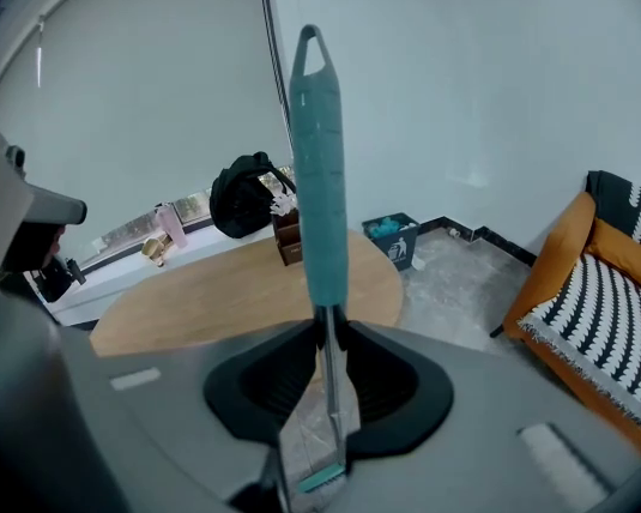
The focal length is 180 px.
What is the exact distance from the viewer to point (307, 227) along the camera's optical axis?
82mm

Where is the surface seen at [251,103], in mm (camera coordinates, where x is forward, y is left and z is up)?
(725, 381, 787)

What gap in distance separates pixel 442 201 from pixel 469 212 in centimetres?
20.1

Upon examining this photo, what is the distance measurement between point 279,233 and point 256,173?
0.439 meters

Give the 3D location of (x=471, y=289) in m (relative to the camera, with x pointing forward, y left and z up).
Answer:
(0.746, -0.754, -0.187)

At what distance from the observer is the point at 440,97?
2.179ft

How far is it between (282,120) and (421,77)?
805 millimetres

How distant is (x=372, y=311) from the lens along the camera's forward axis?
317 millimetres

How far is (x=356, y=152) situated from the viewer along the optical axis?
0.773 m

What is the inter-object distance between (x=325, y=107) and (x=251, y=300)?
1.361 feet

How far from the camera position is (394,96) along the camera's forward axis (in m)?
0.644

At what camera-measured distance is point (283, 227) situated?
1.560 feet

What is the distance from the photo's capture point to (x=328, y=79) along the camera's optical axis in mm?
54

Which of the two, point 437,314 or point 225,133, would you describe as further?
point 225,133

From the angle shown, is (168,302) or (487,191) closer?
(168,302)

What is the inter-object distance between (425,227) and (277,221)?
1.122 m

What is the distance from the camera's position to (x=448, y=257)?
0.958 metres

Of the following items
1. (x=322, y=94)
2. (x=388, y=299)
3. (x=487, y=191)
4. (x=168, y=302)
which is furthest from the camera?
(x=487, y=191)

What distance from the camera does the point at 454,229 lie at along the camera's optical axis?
1085mm

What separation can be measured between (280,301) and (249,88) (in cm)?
104.2

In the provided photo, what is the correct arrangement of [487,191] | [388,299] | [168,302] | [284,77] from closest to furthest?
[388,299]
[168,302]
[284,77]
[487,191]

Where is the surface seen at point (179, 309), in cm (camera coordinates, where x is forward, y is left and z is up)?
(41.2, 37.1, -14.8)

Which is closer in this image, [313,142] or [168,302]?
[313,142]
